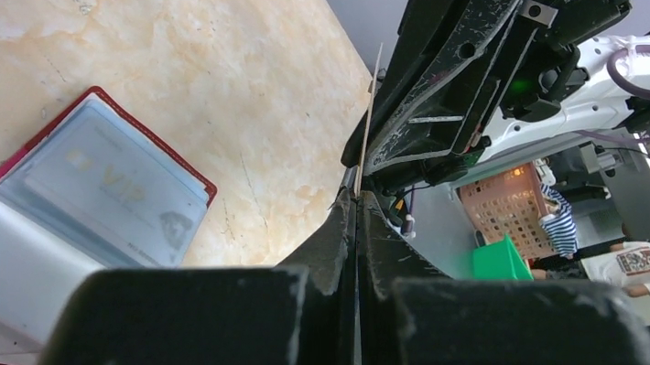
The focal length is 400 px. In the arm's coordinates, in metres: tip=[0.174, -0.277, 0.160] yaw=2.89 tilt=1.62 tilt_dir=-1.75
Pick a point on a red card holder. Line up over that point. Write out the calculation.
Red card holder: pixel (95, 91)
Where the gripper would land: (128, 299)
Error right in the picture ~ -0.074 m
Error up in the picture ~ 0.099 m
Picture right, in the arm's axes = (cos(yaw), sin(yaw)) = (cos(2.89), sin(2.89)) = (-0.969, 0.249)
Picture up, in the arm's axes = (-sin(yaw), cos(yaw)) = (-0.249, -0.969)
Move = error right * picture right + error up * picture up = -0.074 * (-0.969, 0.249) + 0.099 * (-0.249, -0.969) = (0.047, -0.114) m
New position = tip + move = (0.174, -0.277) + (0.047, -0.114) = (0.221, -0.391) m
Length of the move = sqrt(0.047**2 + (-0.114)**2) = 0.123 m
Lined up before the move (within 0.02 m)? 0.123 >= 0.02, so no
